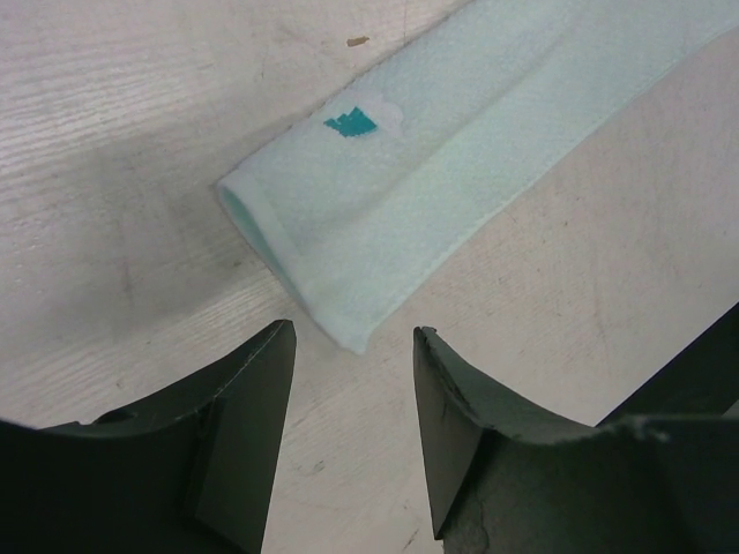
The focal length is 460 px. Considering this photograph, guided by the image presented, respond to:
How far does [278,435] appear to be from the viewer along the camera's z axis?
0.132 metres

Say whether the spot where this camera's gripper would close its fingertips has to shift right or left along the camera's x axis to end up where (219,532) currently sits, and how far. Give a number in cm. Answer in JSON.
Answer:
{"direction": "left", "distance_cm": 2.1}

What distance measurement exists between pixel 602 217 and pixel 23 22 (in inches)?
13.89

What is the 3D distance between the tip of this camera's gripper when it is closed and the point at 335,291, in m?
0.097

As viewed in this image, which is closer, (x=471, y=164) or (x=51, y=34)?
(x=51, y=34)

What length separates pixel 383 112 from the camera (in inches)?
9.28

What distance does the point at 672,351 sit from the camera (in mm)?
437

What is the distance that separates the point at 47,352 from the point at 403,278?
0.175m

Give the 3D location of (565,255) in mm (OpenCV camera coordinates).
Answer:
(144, -19, 330)

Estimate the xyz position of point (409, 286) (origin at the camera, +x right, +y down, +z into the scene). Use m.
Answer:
(0.025, 0.003, 0.268)

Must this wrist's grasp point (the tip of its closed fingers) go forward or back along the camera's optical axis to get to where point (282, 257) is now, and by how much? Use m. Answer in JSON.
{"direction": "forward", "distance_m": 0.077}

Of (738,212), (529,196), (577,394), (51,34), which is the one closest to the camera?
(51,34)

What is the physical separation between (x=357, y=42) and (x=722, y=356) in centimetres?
51.5

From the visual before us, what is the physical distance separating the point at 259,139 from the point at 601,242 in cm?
27.0

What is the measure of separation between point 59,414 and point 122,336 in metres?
0.042

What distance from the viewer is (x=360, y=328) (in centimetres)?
25.8

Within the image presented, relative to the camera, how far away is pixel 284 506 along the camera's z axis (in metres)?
0.258

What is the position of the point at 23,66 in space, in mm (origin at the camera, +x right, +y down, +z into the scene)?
(-125, -79, 163)

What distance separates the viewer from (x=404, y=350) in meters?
0.276

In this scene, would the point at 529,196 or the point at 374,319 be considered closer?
the point at 374,319

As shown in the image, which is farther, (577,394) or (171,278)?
(577,394)

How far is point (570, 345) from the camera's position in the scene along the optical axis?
1.166ft

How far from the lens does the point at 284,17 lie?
0.666 ft

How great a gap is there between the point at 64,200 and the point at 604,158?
0.334 m

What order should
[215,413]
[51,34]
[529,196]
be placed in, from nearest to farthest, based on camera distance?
[215,413], [51,34], [529,196]

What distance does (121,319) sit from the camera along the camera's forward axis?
19.7 cm

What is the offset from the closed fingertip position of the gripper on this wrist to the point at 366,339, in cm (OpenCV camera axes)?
(0.5, 1.6, 11.1)
